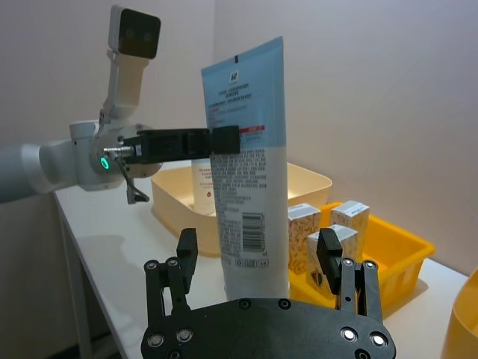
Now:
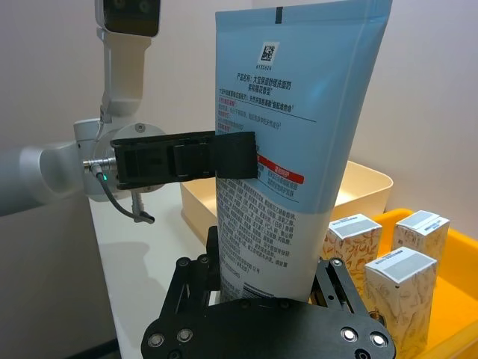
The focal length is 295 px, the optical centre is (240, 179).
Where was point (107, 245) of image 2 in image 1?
[84, 238]
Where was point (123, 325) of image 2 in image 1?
[109, 299]
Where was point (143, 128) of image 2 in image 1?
[141, 127]
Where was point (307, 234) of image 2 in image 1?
[269, 181]
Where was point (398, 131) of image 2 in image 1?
[335, 140]
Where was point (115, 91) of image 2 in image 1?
[118, 98]
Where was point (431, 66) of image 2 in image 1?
[358, 90]
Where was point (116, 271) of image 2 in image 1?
[96, 258]
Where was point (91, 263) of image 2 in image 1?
[51, 267]
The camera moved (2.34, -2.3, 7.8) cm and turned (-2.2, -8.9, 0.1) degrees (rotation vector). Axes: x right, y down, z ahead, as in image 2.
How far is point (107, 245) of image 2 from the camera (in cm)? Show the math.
In image 1: (84, 238)
Lens distortion: small
With the camera's turn undone = (84, 238) rotated by (2.2, 8.9, -0.1) degrees = (139, 223)
Parallax in x = 139 - 107 = 32 px
Pixels from centre = 139 - 240 = -101 px
Depth = (focal length · move right - pixels from centre · move ahead) / parallax = (295 · 2.34 - (-101) · 7.8) / 32 = (690.3 - (-787.8)) / 32 = 1478.1 / 32 = 46.2 cm
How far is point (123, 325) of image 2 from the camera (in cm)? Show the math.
In image 1: (109, 299)
Lens distortion: small
With the camera's turn undone = (109, 299) rotated by (2.2, 8.9, -0.1) degrees = (162, 280)
Parallax in y = 280 - 325 = -45 px
Pixels from centre = 280 - 179 = 101 px
Depth = (focal length · move down - pixels from centre · move ahead) / parallax = (295 · (-2.3) - 101 · 7.8) / (-45) = (-678.5 - 787.8) / (-45) = -1466.3 / (-45) = 32.6 cm
